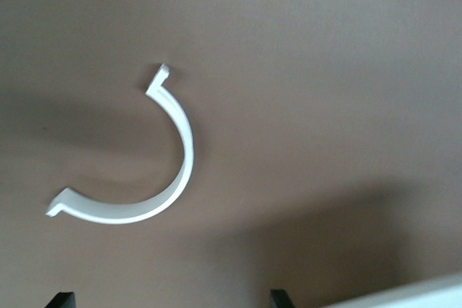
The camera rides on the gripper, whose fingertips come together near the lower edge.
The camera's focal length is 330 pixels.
Which vertical adjustment, up or down in the camera picture, aims the jaws straight at the white curved clip located at (69, 202)? Answer: Up.
Camera view: the white curved clip located at (69, 202) left or right of the gripper? Answer: Left.
how far do the fingers have to go forward to get to the white curved clip located at (69, 202)
[inches] Answer: 6.8 in.
